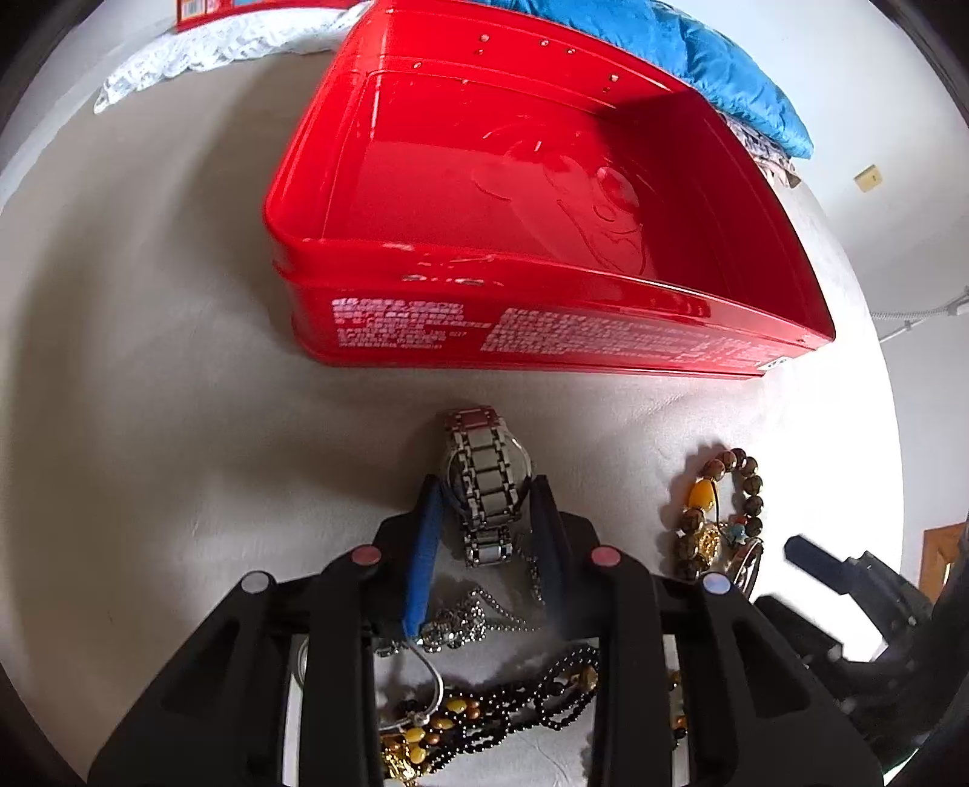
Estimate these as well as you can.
Can I get the width of the watch? Give it in centimetres. Tell me briefly.
Answer: Roughly 2.6cm.
Where in the image do you see any black beads, and how far from the camera (in centimetres)?
Answer: 533,695, 10.8cm
Give the pixel coordinates of a red tin.
Answer: 545,338
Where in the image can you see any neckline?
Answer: I can't see the neckline here.
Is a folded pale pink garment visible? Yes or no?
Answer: no
